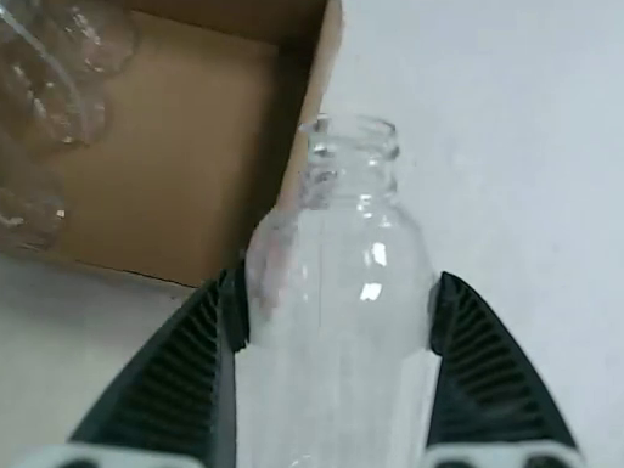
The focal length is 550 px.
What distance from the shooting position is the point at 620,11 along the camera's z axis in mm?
357

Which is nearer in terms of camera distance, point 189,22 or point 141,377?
point 141,377

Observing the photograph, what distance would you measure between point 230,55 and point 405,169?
12.3 cm

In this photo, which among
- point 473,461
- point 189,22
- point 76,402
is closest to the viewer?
point 473,461

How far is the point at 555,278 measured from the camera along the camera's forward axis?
0.958ft

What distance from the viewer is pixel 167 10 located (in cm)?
32.5

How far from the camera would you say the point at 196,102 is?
1.043ft

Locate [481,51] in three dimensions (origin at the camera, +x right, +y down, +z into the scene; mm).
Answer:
(107, -116, 341)

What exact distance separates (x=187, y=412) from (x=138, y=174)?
233 mm

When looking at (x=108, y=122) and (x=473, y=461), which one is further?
(x=108, y=122)

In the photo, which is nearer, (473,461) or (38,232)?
(473,461)

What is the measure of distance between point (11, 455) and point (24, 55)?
0.612 feet

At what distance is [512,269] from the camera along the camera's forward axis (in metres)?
0.293

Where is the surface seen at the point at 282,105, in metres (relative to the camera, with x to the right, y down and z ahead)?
(-0.017, -0.075, 0.320)

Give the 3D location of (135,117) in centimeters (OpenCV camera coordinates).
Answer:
(-9.8, -6.5, 31.3)

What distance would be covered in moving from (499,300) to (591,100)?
148mm

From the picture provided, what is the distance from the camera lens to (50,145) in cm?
30.2

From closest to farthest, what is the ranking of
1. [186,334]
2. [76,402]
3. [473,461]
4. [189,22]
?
[473,461] < [186,334] < [76,402] < [189,22]

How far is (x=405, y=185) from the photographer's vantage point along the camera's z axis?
0.309 m

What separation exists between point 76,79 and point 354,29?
6.47 inches

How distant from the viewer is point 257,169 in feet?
1.009

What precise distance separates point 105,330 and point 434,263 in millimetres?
171

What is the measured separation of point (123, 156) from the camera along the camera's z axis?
1.005 feet
